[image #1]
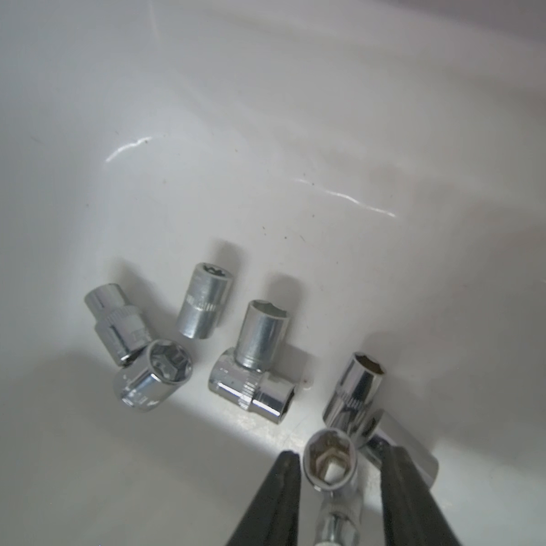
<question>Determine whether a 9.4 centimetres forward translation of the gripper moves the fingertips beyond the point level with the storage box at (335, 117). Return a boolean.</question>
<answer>true</answer>
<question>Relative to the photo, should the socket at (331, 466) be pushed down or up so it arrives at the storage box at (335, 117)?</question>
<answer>up</answer>
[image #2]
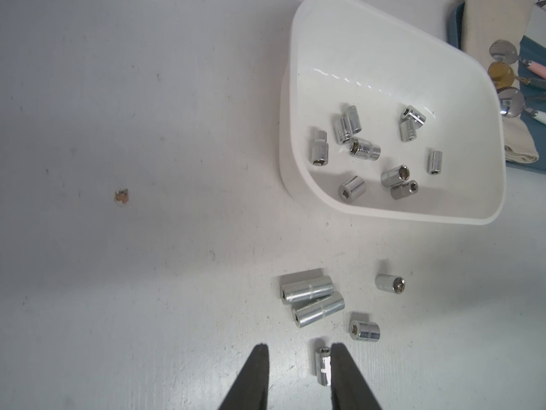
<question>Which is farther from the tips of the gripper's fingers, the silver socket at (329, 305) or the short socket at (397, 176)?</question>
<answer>the short socket</answer>
